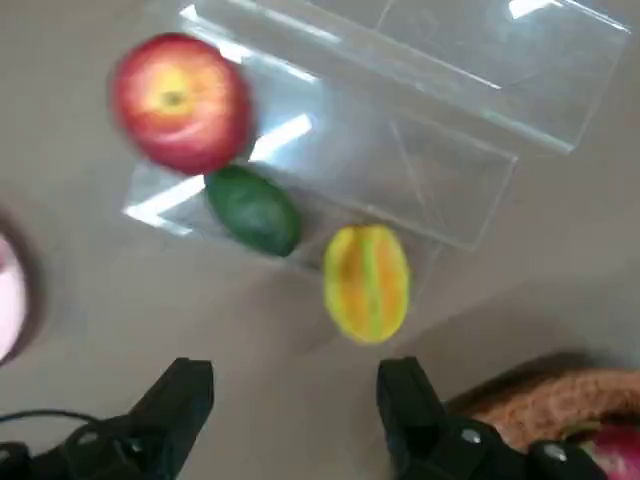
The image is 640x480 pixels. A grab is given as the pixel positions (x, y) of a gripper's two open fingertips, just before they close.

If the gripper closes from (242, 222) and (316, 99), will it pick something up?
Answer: No

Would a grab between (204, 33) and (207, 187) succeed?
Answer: Yes

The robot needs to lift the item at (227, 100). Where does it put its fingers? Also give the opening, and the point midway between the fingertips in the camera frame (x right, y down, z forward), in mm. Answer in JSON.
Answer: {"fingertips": [[163, 177], [226, 41]], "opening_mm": 90, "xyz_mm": [-78, -81, 233]}

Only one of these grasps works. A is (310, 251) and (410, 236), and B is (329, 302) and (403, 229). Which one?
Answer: A

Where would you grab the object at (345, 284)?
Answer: [[313, 283], [415, 280]]

